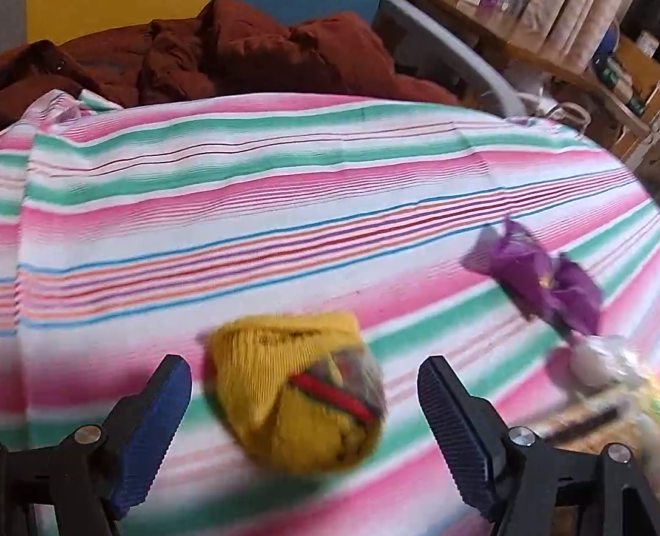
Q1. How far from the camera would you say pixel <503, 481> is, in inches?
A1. Approximately 2.6in.

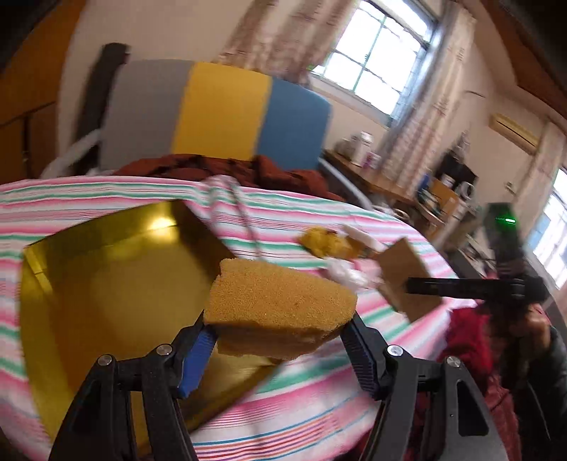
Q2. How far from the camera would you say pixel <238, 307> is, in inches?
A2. Approximately 3.9in.

